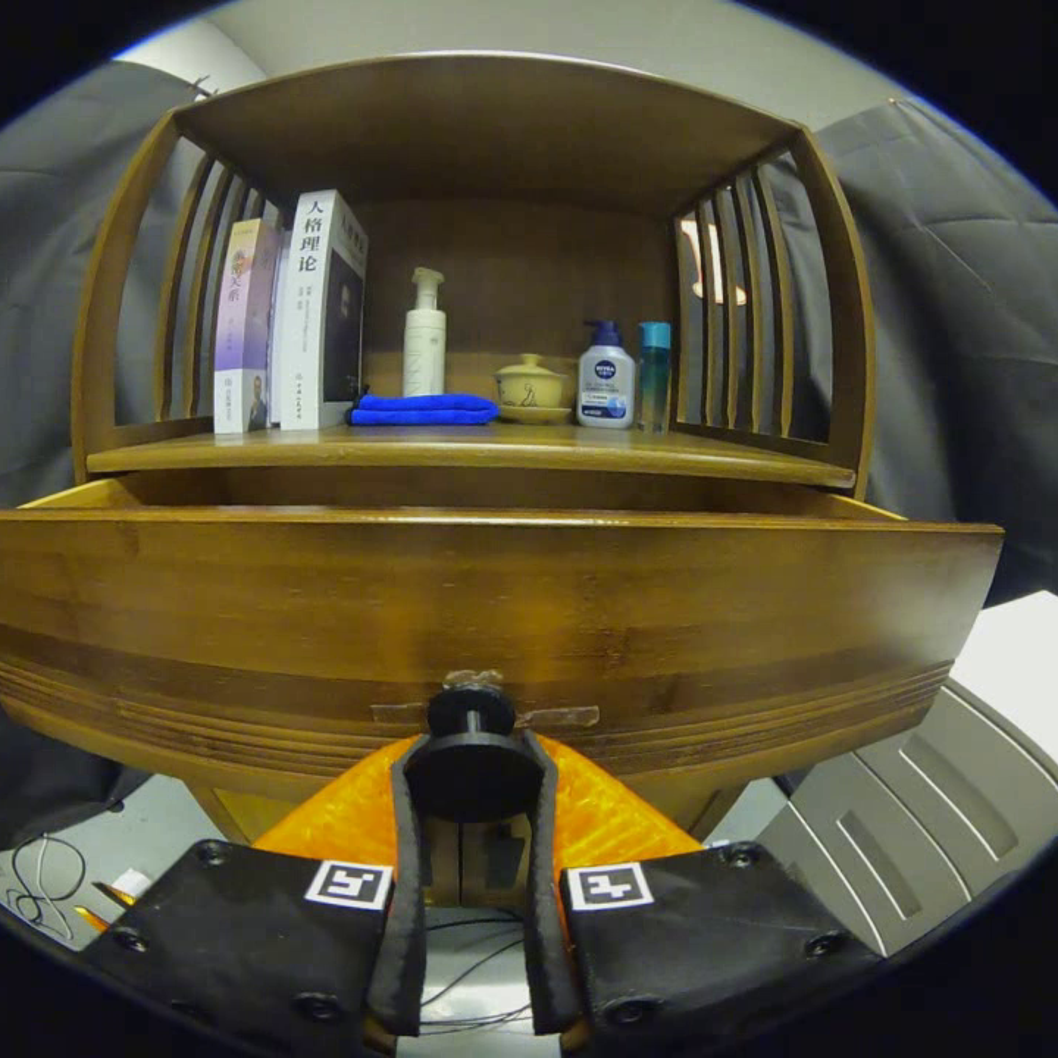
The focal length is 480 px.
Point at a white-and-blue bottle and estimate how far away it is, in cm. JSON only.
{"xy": [604, 372], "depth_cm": 47.9}
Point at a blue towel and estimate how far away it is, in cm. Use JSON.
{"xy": [448, 409], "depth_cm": 43.0}
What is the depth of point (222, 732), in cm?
14.5
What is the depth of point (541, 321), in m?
0.545
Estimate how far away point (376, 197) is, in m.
0.460
